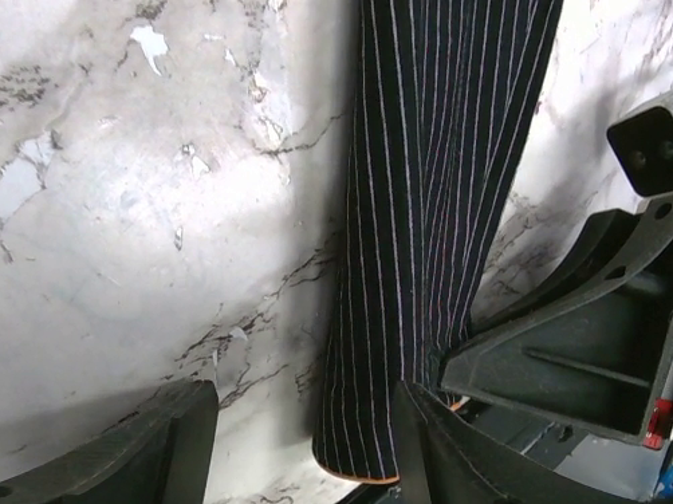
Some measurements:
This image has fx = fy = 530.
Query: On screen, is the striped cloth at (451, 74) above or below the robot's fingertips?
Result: Above.
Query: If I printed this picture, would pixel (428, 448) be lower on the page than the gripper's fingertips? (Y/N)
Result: Y.
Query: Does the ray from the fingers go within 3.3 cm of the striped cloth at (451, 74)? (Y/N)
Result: N.
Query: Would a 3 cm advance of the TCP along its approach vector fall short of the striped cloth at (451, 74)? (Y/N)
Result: Y.
